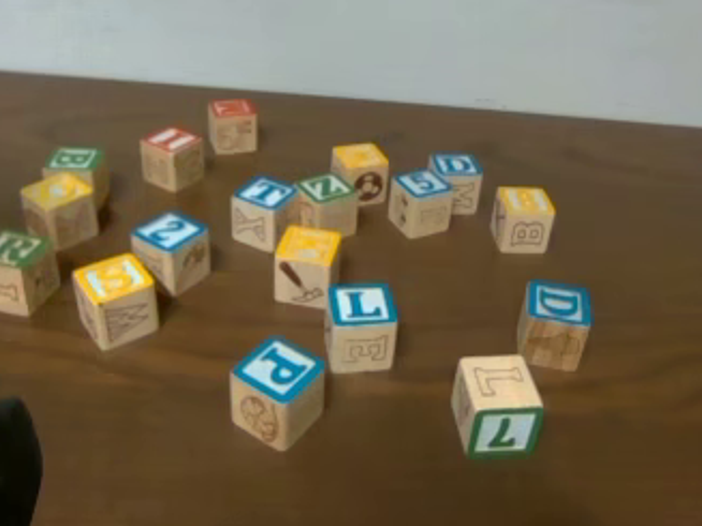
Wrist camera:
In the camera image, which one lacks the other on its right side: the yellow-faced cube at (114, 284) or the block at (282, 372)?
the block

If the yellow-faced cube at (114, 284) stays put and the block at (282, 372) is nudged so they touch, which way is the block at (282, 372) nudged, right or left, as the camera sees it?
left

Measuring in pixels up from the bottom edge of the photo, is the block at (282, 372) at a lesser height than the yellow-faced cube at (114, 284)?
yes

